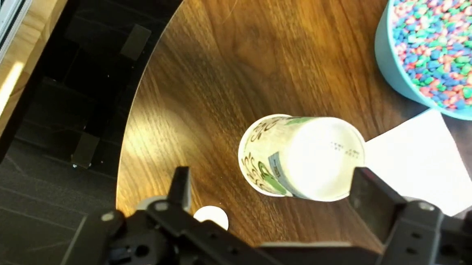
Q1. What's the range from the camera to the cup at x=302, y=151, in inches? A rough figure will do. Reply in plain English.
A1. The cup at x=302, y=151 lies at roughly 8 inches from the camera.

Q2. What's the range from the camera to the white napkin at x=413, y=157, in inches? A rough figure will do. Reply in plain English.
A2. The white napkin at x=413, y=157 lies at roughly 13 inches from the camera.

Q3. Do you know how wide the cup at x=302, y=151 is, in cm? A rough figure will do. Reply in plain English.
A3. Width-wise, the cup at x=302, y=151 comes in at 6 centimetres.

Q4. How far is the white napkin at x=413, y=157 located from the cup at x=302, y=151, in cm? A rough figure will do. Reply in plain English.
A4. distance from the white napkin at x=413, y=157 to the cup at x=302, y=151 is roughly 21 centimetres

